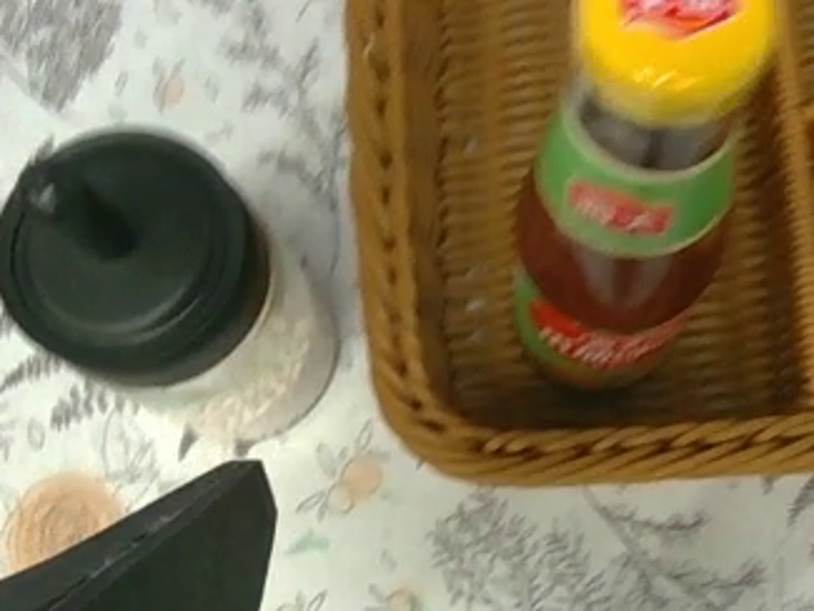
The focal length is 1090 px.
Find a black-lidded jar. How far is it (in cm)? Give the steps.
Position in the image: (156, 289)
Edges: (113, 384), (230, 183)
Apparent size = √((230 - 113)² + (384 - 183)²) = 233 px
True size ≈ 5.6 cm
Distance = focal length · true size / apparent size = 1090 · 5.6 / 233 = 26.2 cm
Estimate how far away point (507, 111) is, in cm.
37.6
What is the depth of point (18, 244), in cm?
25.8
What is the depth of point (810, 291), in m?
0.305
